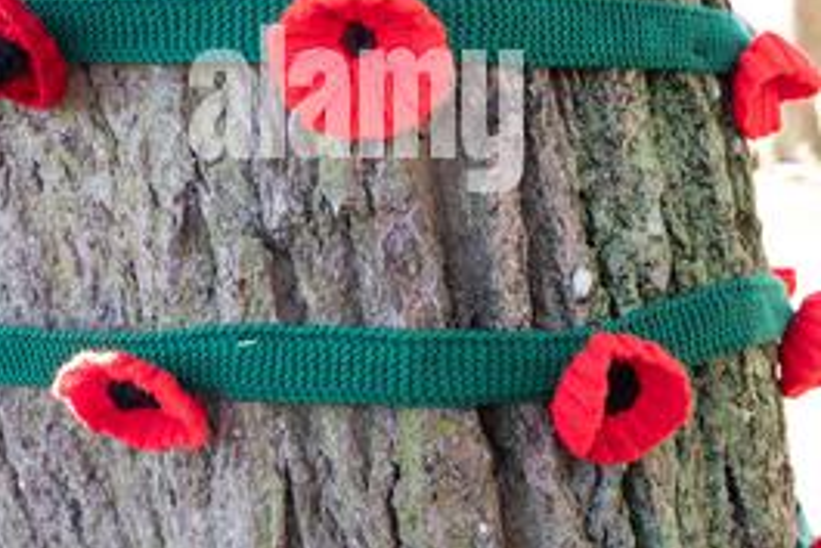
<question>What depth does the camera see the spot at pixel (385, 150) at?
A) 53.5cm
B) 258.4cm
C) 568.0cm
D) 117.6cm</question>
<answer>D</answer>
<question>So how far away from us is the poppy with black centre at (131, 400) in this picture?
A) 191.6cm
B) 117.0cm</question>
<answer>B</answer>
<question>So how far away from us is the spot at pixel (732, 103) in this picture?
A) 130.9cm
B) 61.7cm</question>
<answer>A</answer>
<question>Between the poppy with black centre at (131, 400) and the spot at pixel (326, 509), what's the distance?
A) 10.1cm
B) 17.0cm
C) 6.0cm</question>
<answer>A</answer>
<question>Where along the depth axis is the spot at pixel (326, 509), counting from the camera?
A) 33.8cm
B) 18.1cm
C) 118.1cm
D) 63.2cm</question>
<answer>C</answer>
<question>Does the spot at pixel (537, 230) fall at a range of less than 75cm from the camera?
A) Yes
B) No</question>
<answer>B</answer>
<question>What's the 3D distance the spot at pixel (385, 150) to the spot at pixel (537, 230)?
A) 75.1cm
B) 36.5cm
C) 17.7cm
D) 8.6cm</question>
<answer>D</answer>
